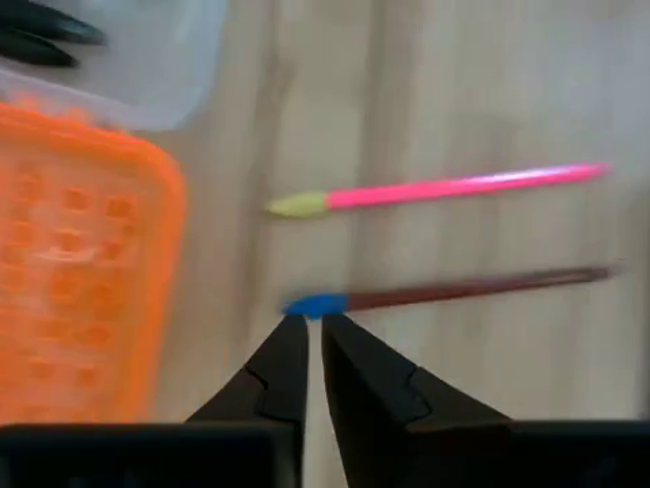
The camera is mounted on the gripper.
Q: Can you tell me the distance from the gripper's fingers to the dark pen at <10, 42>? (Unit: centimetres) Reply in plain English.
A: It measures 14.5 cm.
